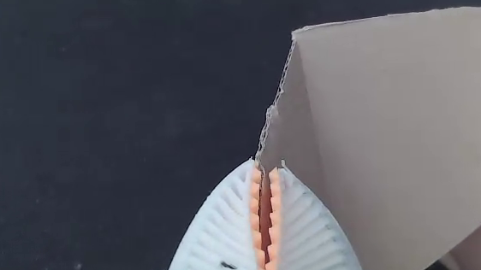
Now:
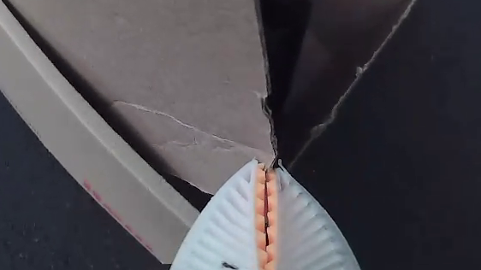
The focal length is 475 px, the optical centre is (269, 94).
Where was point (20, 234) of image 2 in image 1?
out of view
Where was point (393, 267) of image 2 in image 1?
out of view
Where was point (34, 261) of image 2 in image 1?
out of view
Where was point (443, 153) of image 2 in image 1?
out of view
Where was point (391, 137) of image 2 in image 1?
out of view
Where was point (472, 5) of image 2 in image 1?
out of view
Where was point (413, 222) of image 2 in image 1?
out of view
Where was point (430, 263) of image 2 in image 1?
out of view
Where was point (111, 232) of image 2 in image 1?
out of view
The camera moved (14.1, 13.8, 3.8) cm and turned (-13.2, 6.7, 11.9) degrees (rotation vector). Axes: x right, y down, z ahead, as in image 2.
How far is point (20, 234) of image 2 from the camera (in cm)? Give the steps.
Match in image 1: out of view, so can't triangulate
Estimated depth ≈ 18.7 cm
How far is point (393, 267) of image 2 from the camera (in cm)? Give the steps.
Match in image 1: out of view, so can't triangulate
Estimated depth ≈ 24.3 cm
